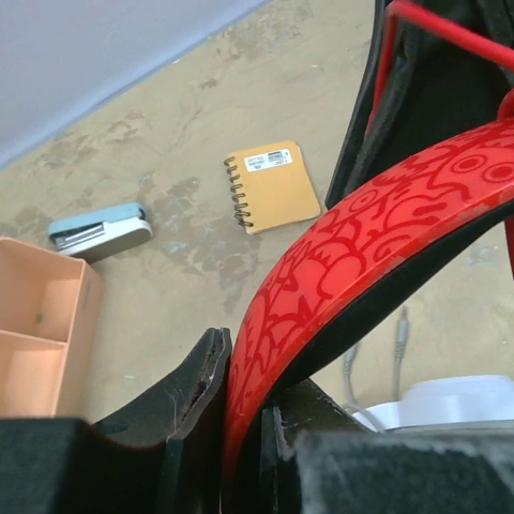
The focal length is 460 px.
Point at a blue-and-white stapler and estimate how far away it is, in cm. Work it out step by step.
Location: (89, 236)
Opposite edges: (56, 246), (147, 222)
Span in the image = sqrt((147 - 56)^2 + (246 - 222)^2) = 94 px
True span ≈ 9.9 cm
Distance = focal length * true span / span in the image = 460 * 9.9 / 94 = 48.4 cm
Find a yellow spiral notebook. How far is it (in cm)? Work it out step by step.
Location: (272, 190)
Opposite edges: (233, 195), (307, 176)
Span in the image = sqrt((307 - 233)^2 + (195 - 176)^2) = 76 px
True span ≈ 8.3 cm
Distance = focal length * true span / span in the image = 460 * 8.3 / 76 = 50.2 cm
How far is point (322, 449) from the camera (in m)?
0.036
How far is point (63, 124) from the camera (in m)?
0.595
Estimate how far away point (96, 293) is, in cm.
45.5
